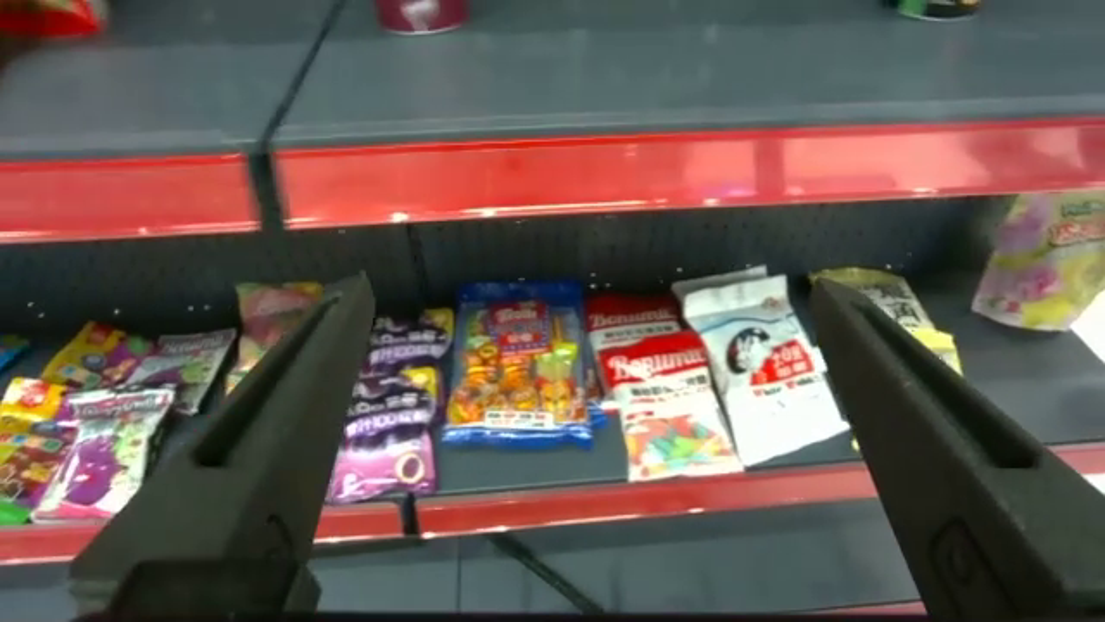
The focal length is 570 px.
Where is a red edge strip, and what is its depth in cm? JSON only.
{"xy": [420, 182], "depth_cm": 29.8}
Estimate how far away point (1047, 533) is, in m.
0.069
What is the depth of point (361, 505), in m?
0.590
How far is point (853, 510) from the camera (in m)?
0.990
